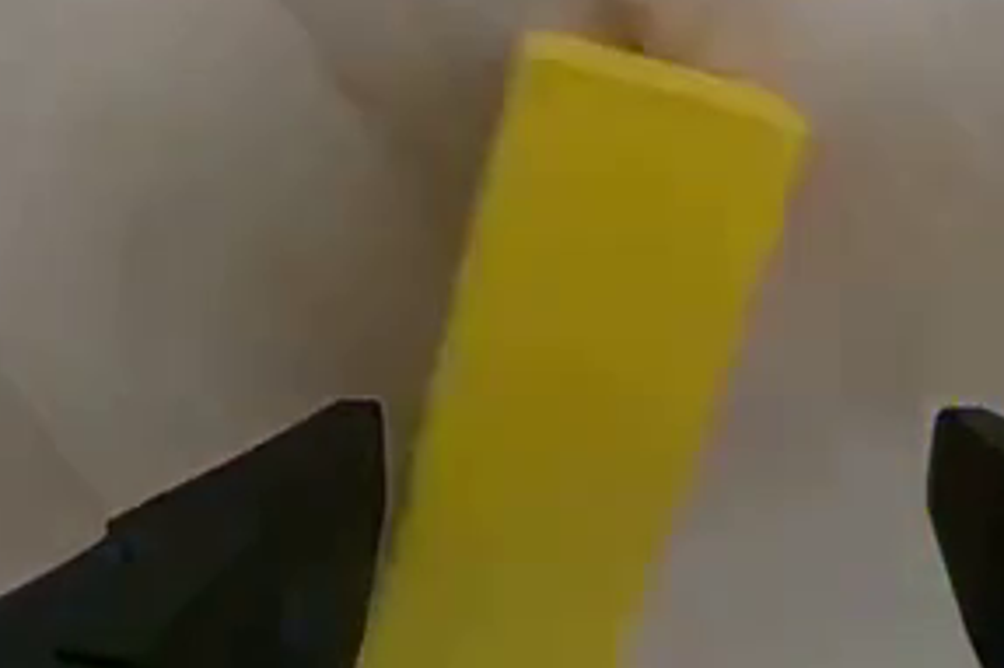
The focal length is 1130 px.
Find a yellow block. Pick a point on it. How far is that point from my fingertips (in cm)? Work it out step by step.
Where the fingertips would meet: pixel (674, 439), depth ≈ 10.9 cm
Yellow block: pixel (648, 152), depth ≈ 9.3 cm
Ahead = object depth - fingertip depth = 9.3 - 10.9 = -1.6 cm
Right of the fingertips ≈ -0.4 cm
Down from the fingertips ≈ -2.6 cm
Distance = √(ahead² + right² + down²) = √((-1.6)² + (-0.4)² + (-2.6)²) = 3.1 cm
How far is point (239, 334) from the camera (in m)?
0.12
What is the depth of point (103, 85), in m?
0.11
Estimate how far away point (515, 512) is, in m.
0.10
